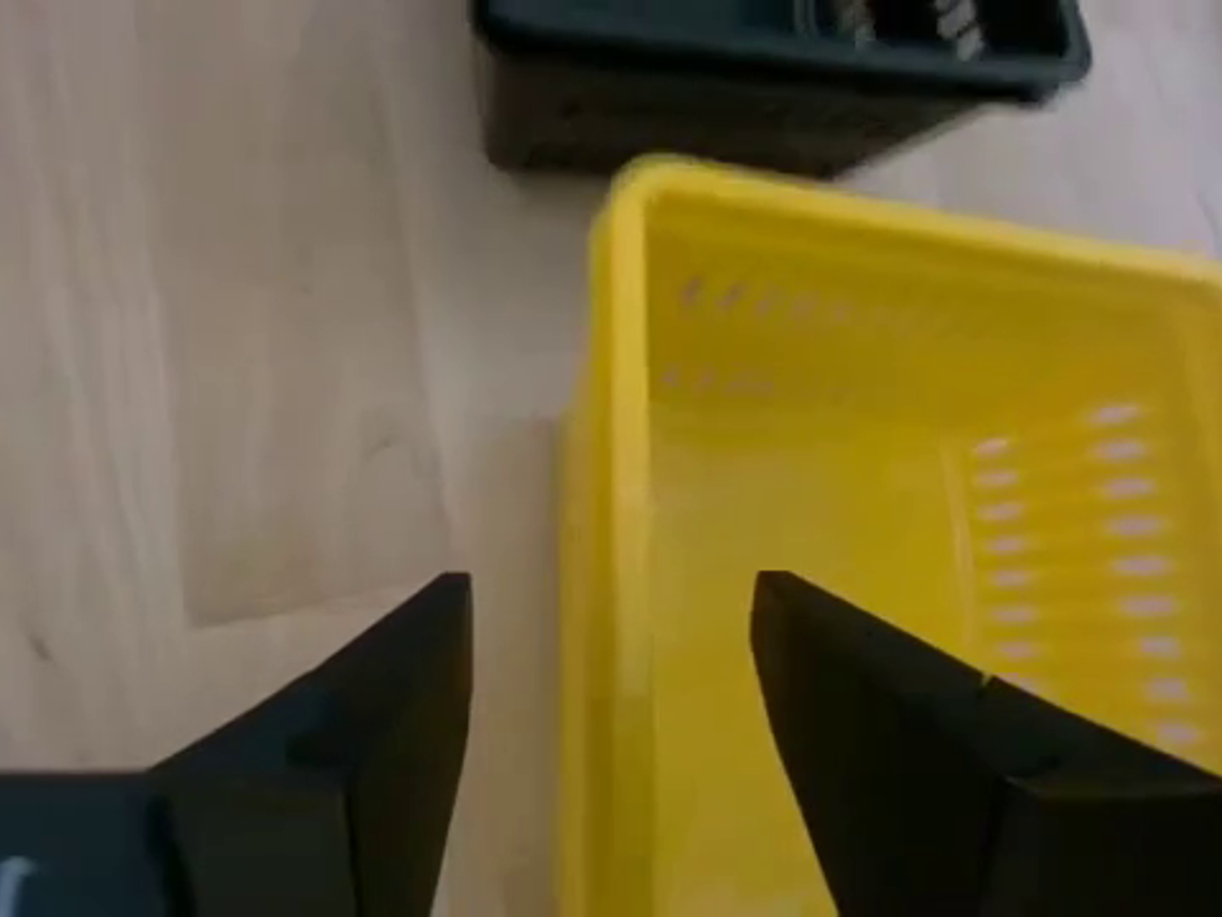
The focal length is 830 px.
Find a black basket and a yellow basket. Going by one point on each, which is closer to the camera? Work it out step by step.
Black basket: pixel (780, 85), depth ≈ 13.8 cm
Yellow basket: pixel (922, 406), depth ≈ 17.1 cm
Compare the depths: 13.8 < 17.1
Closer to the camera: black basket
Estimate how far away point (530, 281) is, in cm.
16.9
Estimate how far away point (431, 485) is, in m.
0.154
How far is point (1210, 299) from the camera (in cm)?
13.5
